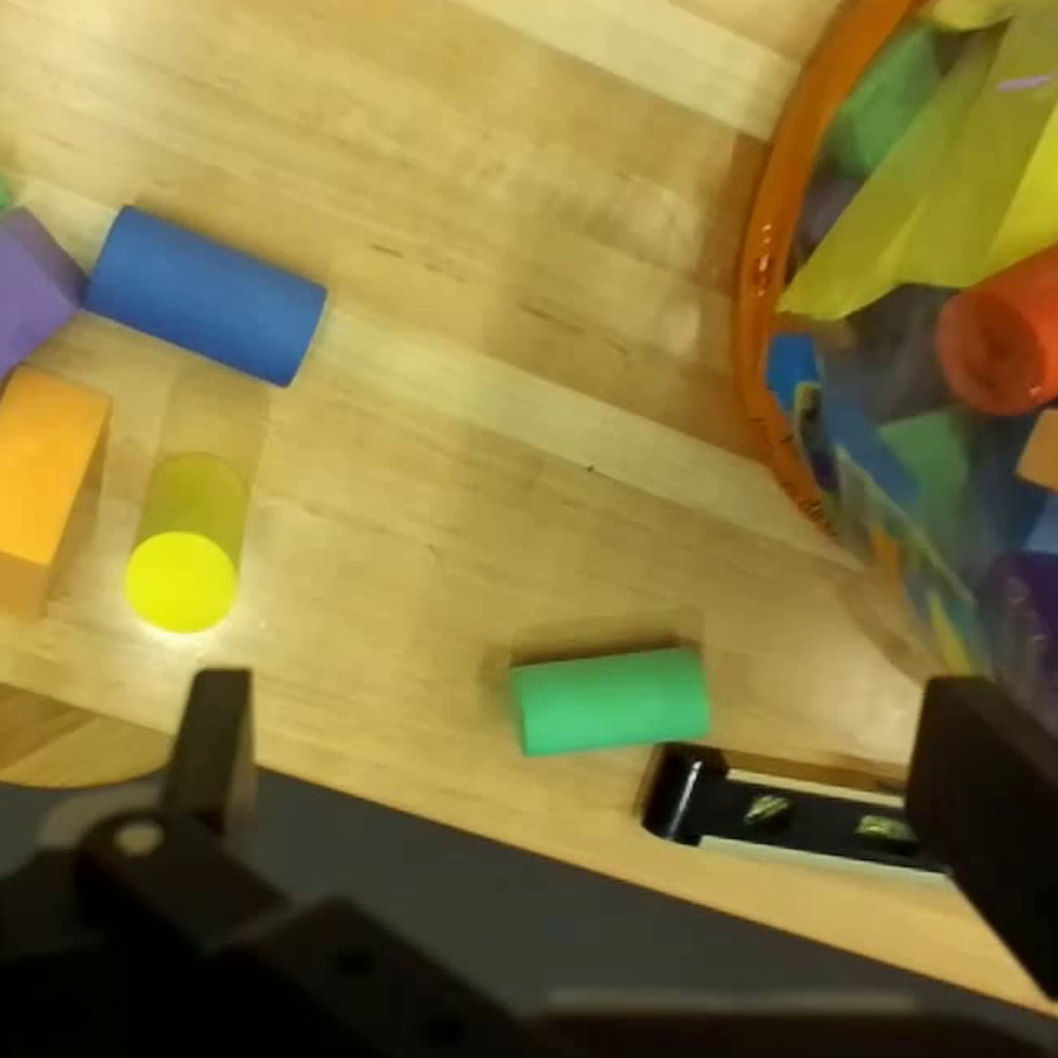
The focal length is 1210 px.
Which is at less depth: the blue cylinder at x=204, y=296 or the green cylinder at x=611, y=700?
The blue cylinder.
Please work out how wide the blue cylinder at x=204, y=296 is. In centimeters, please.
3.6 cm.
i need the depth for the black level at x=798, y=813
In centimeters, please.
52.1 cm.
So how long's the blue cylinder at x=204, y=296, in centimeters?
7.3 cm.
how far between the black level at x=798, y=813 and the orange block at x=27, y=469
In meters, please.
0.350 m.
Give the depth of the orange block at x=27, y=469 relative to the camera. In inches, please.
16.8 in.
